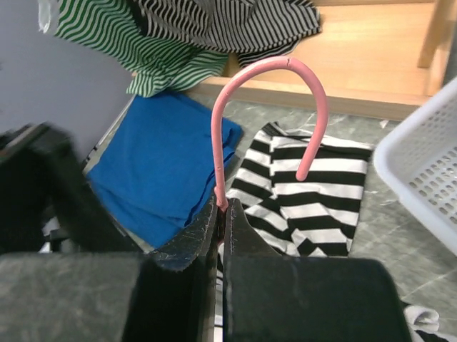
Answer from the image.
### Suppose the green-and-white striped garment near column 102, row 25 moved straight down the image without any sideways drift. Would it end up in the left half of the frame?
yes

### If this photo were printed on thin paper and viewed from the printed side, on which side would the white basket near column 416, row 157 be: left or right?
right

